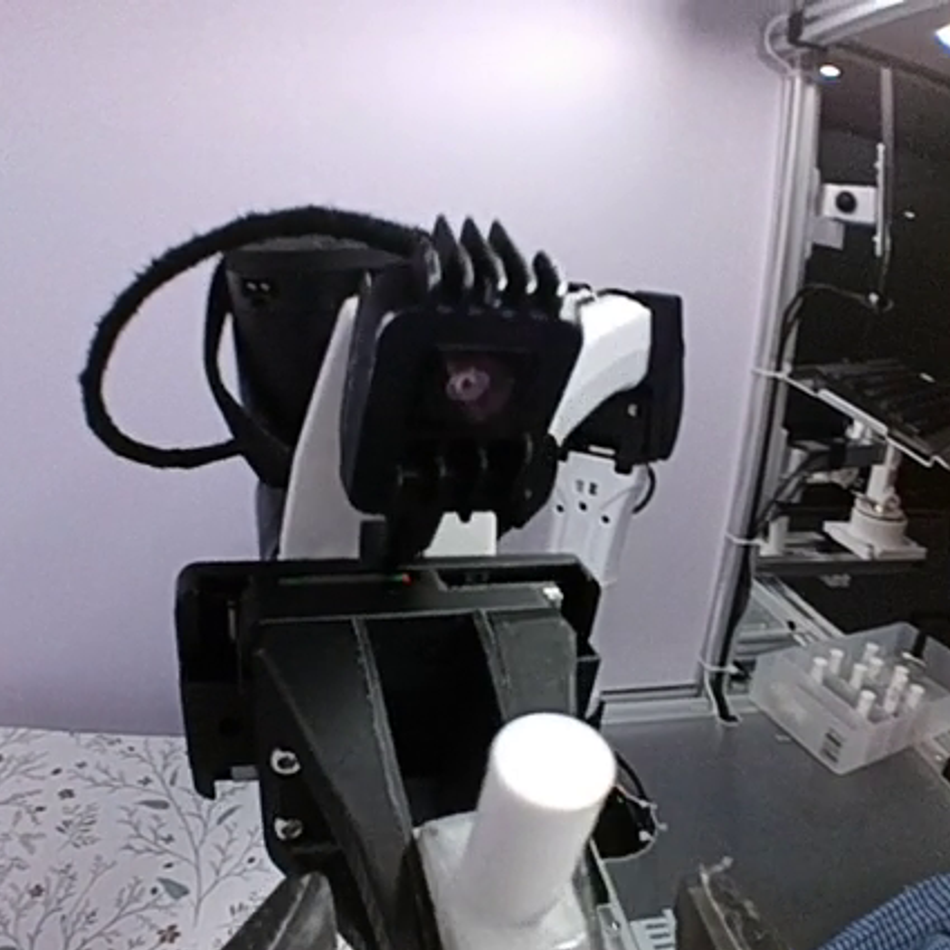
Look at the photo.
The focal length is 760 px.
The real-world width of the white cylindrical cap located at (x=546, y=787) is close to 1.4 centimeters.
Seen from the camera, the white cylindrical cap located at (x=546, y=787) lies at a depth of 8.8 centimeters.
